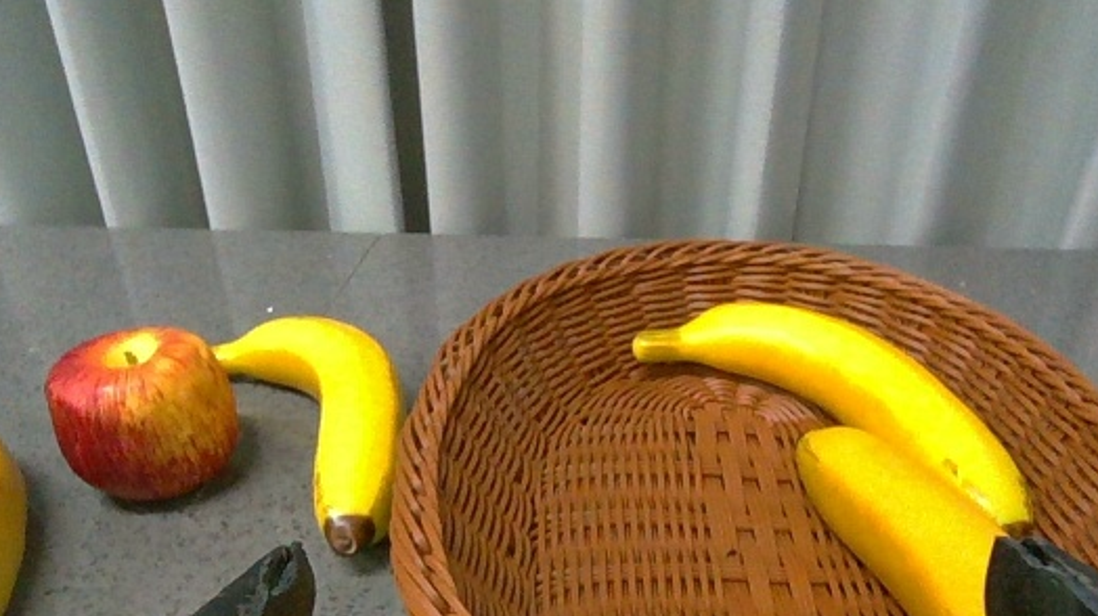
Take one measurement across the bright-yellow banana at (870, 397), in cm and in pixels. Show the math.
Real size ≈ 15.6 cm
Edges: (696, 319), (1015, 463)
Size in the image = √((1015 − 696)² + (463 − 319)²) = 350 px
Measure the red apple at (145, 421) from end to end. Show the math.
Real size ≈ 7.3 cm
Edges: (123, 331), (165, 498)
Size in the image = √((165 − 123)² + (498 − 331)²) = 172 px
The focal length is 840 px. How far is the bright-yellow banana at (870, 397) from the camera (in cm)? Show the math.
Distance = focal length × real size ÷ size in the image = 840 × 15.6 ÷ 350 = 37.4 cm
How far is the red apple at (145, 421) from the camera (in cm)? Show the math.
Distance = focal length × real size ÷ size in the image = 840 × 7.3 ÷ 172 = 35.7 cm
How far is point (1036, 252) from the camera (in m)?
0.632
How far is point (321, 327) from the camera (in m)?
0.419
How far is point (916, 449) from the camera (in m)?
0.331
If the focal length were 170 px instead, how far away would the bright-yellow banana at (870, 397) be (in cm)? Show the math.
Distance = focal length × real size ÷ size in the image = 170 × 15.6 ÷ 350 = 7.6 cm
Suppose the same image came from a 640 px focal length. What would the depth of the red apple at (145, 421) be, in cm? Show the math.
Distance = focal length × real size ÷ size in the image = 640 × 7.3 ÷ 172 = 27.2 cm
